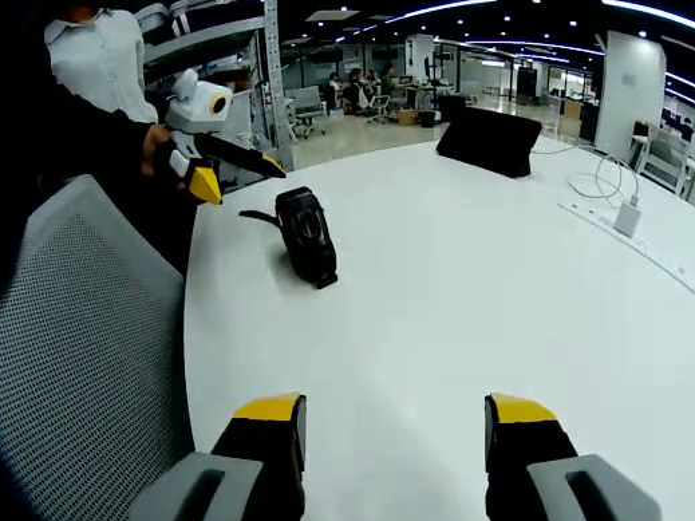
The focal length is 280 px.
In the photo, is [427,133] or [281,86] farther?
[427,133]

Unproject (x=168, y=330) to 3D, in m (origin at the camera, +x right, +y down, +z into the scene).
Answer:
(-0.224, 0.082, 0.292)

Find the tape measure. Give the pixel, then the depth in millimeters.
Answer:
(305, 237), 281 millimeters

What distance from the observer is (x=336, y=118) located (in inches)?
192.84

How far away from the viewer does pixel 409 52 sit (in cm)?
470.8

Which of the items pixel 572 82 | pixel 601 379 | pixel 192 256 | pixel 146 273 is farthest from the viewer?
pixel 572 82

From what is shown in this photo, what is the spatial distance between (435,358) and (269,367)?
0.452 feet

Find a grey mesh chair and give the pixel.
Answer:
(66, 379)

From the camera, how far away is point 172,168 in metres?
0.276

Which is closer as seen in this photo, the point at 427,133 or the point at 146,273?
the point at 146,273

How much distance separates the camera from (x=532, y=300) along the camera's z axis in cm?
23.5

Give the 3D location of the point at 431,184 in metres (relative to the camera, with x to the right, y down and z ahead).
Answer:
(0.150, -0.139, 0.485)

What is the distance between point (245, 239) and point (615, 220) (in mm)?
621

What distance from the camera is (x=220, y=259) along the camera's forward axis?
373 millimetres

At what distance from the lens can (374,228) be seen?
1.246 ft

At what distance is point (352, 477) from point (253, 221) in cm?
39.9

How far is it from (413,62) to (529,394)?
6.375 m

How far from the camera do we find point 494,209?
38.7cm

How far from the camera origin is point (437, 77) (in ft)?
15.294
